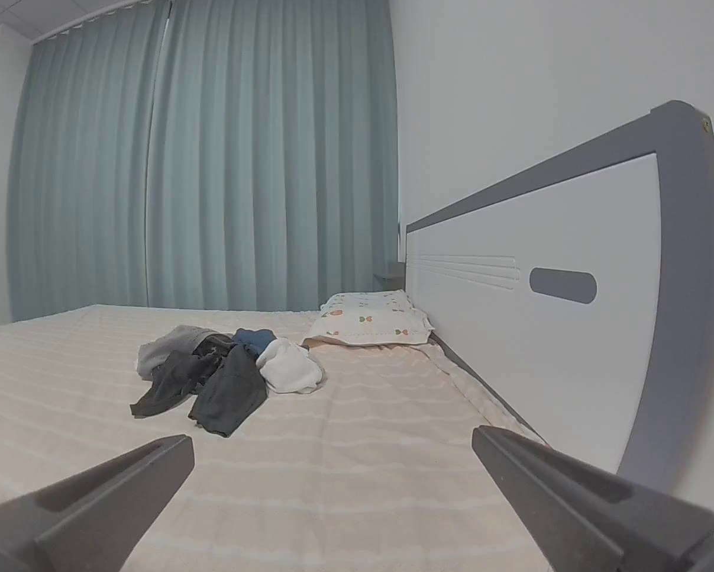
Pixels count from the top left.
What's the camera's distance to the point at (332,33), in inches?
Roughly 69.1in
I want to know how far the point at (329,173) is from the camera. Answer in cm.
Roughly 187.5cm
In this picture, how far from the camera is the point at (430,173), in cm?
Roughly 115.6cm
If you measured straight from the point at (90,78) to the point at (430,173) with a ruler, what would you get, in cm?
Roughly 272.8cm
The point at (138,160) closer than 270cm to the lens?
Yes
